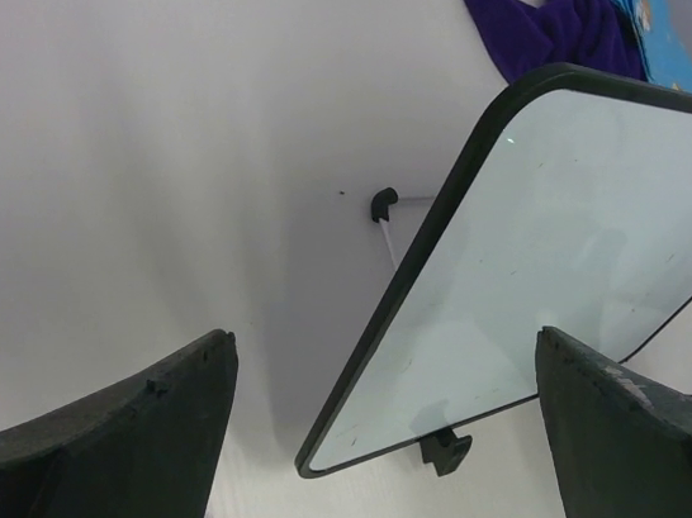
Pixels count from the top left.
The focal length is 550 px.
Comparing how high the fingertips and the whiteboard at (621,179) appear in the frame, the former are lower.
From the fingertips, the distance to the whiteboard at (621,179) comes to 11.0cm.
